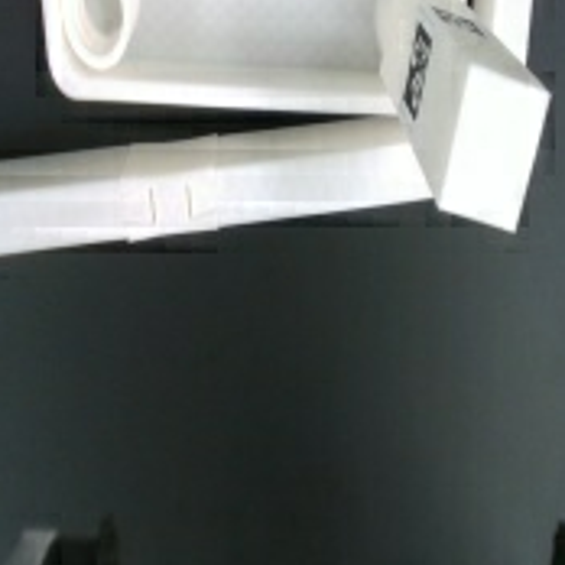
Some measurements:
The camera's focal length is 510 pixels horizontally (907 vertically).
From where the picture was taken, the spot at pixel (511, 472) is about 15.4 inches away.
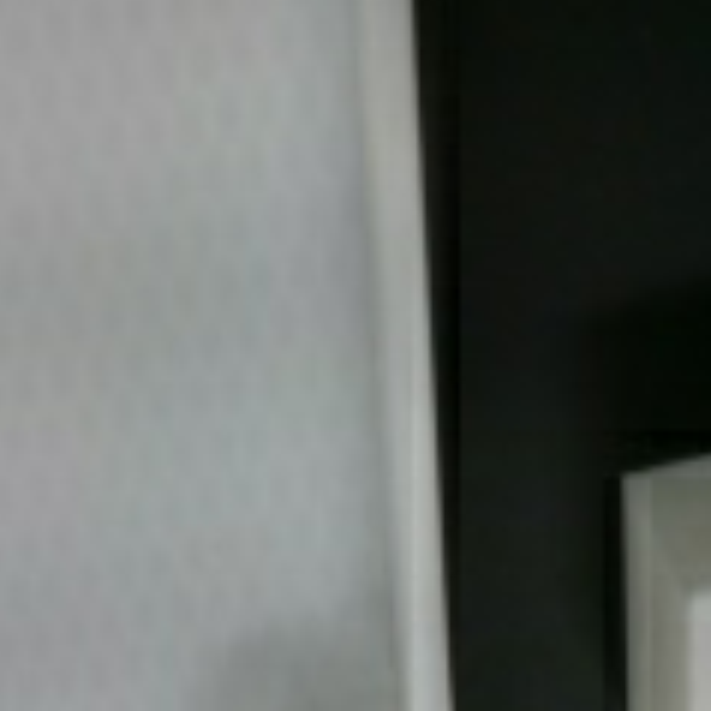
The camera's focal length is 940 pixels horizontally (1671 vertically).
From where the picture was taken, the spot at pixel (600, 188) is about 6.8 inches away.
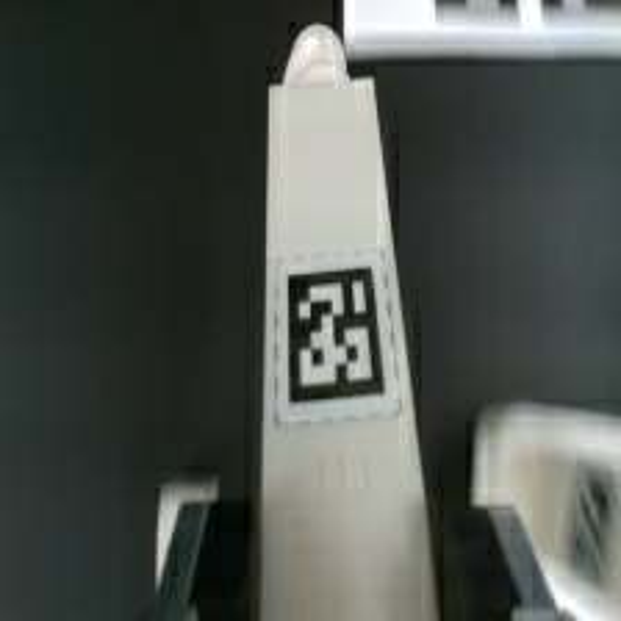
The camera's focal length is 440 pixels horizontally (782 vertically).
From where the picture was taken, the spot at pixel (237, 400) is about 9.5 inches away.
